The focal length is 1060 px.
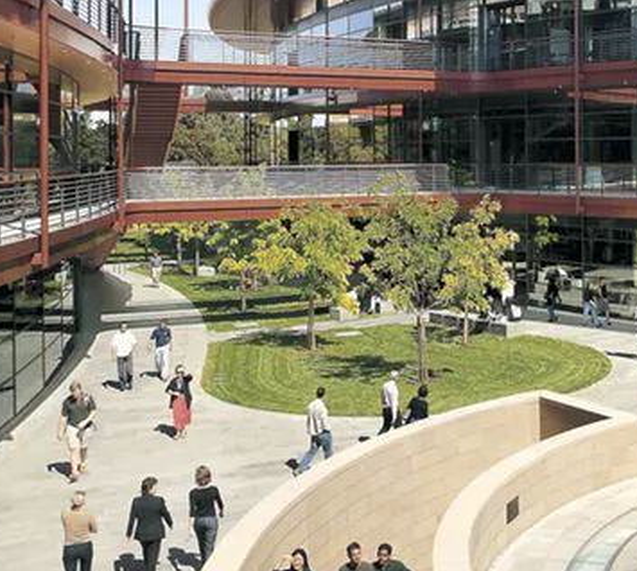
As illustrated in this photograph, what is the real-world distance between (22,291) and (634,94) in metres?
23.1

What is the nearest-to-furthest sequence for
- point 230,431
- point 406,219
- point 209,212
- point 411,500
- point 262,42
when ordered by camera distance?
point 411,500 → point 230,431 → point 406,219 → point 209,212 → point 262,42

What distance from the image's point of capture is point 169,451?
20.3 meters

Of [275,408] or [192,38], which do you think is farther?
[192,38]

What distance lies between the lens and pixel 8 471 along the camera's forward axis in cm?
1917

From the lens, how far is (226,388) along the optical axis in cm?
2605

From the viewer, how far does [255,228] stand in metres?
44.2

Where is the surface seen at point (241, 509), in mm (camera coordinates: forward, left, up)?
(16872, 1210, -3524)

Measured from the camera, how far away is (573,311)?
38879mm

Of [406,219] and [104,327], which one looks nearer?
[406,219]

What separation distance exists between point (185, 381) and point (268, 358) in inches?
354

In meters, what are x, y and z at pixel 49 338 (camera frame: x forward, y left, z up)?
(27.05, 6.75, -1.32)

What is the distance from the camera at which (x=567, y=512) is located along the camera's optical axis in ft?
51.3

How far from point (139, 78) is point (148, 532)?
2363 centimetres

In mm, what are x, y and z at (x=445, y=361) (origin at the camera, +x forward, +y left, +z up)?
(29363, -3555, -2125)

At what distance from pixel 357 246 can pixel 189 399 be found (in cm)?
1171

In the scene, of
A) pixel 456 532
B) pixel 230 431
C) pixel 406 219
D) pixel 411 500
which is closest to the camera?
pixel 456 532

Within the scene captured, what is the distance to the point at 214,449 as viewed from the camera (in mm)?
20384

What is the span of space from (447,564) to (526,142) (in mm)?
31936

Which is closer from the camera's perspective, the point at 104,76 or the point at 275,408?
the point at 275,408

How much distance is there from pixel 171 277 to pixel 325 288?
24850 millimetres

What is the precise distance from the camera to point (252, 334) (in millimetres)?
34545

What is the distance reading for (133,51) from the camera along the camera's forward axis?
3482 centimetres
